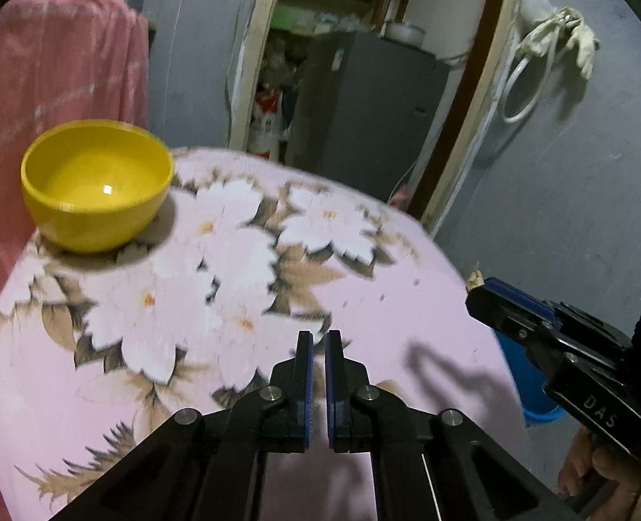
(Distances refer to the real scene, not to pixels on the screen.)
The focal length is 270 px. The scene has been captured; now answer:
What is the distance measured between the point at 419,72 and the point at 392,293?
3.650 feet

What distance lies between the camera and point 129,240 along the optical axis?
188 mm

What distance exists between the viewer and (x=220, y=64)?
0.46m

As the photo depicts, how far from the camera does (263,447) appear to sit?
0.06 metres

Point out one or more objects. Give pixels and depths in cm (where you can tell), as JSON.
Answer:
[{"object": "pink cloth", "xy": [46, 80]}, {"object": "desk", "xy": [403, 281], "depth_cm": 26.0}, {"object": "yellow bowl", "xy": [95, 183], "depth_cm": 19.3}]

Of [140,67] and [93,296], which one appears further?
[140,67]

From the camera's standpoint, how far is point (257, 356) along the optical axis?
6.42 inches

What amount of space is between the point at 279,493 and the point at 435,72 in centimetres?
135.1

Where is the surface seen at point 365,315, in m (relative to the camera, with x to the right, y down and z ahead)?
(0.038, 0.045, 0.221)

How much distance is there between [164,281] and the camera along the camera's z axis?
0.18 metres

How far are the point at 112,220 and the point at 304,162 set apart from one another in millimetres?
1196

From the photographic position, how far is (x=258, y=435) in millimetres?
61

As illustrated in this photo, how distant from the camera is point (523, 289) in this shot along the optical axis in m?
0.70

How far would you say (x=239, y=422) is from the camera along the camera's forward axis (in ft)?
0.21

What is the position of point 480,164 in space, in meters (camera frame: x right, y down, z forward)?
(0.568, -0.343, 0.810)

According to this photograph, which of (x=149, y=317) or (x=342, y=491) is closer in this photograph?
(x=342, y=491)

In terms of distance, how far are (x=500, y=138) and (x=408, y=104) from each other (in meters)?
0.43

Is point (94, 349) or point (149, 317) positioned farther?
point (149, 317)
